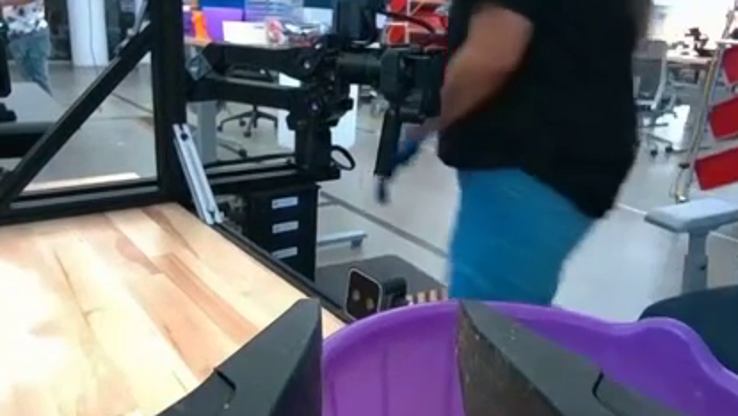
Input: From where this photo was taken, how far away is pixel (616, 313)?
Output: Approx. 259.4 centimeters
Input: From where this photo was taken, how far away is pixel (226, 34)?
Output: Approx. 267.3 centimeters
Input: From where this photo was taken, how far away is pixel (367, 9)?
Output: Approx. 83.0 centimeters
